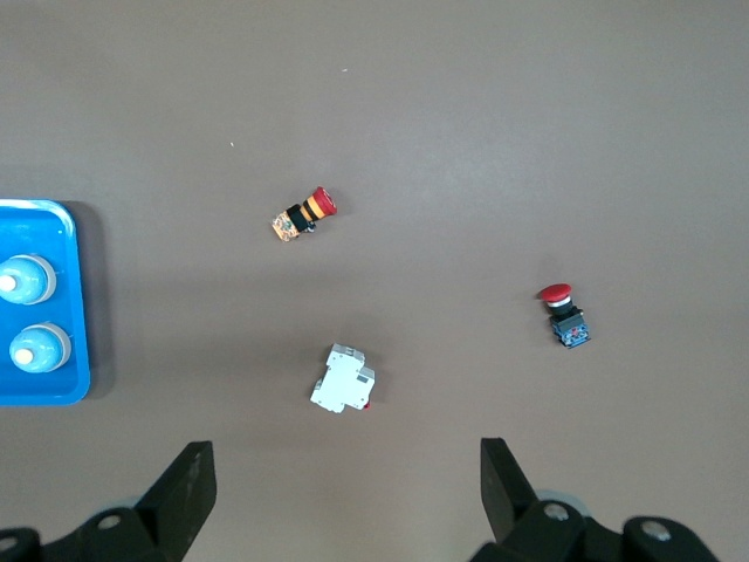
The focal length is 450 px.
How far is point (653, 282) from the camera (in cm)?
58.5
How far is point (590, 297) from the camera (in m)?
0.588
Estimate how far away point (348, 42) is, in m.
0.544
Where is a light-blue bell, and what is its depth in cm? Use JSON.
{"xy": [27, 275], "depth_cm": 55.2}
